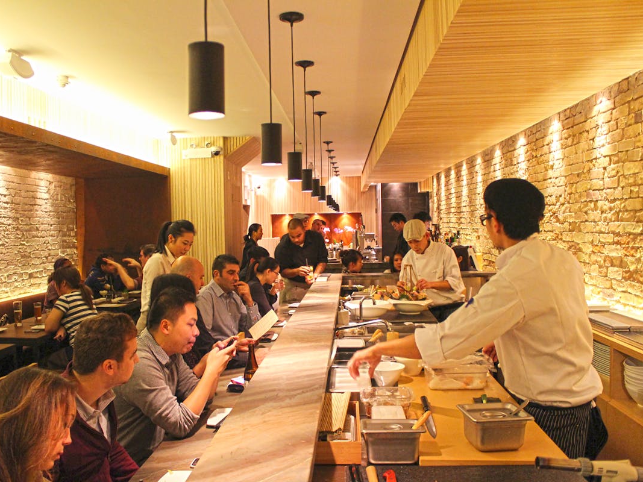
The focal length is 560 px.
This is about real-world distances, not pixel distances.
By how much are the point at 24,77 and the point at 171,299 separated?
13.1 feet

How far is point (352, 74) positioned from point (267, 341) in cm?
326

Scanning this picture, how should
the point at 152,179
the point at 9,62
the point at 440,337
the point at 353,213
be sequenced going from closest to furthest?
the point at 440,337
the point at 9,62
the point at 152,179
the point at 353,213

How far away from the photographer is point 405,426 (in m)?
1.80

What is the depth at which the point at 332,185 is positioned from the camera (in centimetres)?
1886

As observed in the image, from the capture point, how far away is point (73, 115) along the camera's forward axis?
7235mm

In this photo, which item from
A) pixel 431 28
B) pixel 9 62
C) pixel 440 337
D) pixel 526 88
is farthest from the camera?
pixel 9 62

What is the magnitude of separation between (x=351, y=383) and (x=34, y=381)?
1377 mm

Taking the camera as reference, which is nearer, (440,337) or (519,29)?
(440,337)

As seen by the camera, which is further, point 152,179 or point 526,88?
point 152,179

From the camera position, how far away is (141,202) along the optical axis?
9843 mm

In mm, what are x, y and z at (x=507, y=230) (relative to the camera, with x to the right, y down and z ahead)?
(720, -41, 2181)

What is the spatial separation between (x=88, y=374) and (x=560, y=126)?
15.6ft

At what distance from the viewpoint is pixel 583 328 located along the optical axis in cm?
208

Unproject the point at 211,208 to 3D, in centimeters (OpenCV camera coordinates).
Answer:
(-200, -60, 1005)

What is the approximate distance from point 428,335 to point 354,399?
468 mm

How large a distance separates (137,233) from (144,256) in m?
2.28

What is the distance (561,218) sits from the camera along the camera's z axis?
5258 millimetres

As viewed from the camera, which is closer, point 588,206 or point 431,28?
point 431,28

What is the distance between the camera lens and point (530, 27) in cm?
280

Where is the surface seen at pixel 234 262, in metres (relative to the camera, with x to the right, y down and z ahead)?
(-0.63, 0.15, 4.01)

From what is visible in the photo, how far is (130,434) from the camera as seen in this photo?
2415 millimetres

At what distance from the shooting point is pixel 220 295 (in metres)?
3.93
